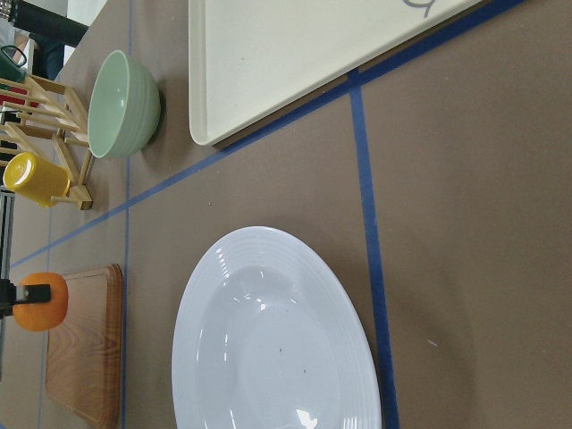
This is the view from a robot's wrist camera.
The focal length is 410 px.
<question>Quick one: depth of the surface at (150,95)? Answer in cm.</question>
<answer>48.8 centimeters</answer>
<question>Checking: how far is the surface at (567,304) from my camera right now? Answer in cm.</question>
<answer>18.9 centimeters</answer>
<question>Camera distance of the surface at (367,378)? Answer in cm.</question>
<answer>22.2 centimeters</answer>
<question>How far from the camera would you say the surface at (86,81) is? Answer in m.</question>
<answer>0.773 meters</answer>
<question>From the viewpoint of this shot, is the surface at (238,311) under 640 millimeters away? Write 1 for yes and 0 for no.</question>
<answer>1</answer>
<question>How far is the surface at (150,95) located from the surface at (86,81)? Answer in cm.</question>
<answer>37.3 centimeters</answer>
